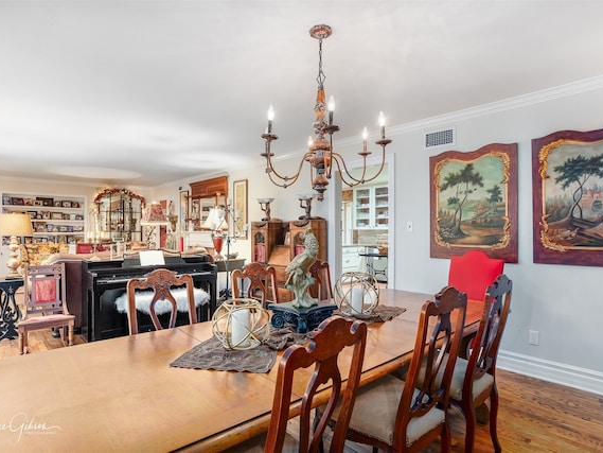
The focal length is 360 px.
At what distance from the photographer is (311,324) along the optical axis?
5.71ft

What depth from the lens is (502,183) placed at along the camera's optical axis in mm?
3295

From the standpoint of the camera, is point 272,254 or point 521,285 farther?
point 272,254

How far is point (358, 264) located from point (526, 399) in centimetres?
527

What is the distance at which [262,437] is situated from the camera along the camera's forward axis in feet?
4.33

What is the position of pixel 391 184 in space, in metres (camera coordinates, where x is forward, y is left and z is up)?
(4.10, -1.03, 0.49)

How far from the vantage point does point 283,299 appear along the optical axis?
16.4 feet

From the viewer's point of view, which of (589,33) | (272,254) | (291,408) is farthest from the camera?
(272,254)

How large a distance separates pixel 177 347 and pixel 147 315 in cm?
269

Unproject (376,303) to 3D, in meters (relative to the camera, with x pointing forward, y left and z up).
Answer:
(2.17, -0.45, -0.47)

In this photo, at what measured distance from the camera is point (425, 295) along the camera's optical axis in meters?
2.82

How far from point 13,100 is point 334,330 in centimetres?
368

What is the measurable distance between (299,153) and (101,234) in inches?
232

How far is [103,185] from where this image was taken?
872 cm

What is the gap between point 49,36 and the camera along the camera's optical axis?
2.08 meters

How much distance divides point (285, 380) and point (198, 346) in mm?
818

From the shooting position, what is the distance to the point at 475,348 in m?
1.63

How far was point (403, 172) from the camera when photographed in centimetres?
402

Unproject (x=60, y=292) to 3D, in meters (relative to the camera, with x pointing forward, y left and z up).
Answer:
(3.78, 2.60, -0.71)

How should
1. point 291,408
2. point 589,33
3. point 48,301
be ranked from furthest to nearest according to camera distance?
point 48,301 > point 589,33 > point 291,408

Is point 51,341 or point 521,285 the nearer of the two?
point 521,285

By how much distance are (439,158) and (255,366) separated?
313 cm
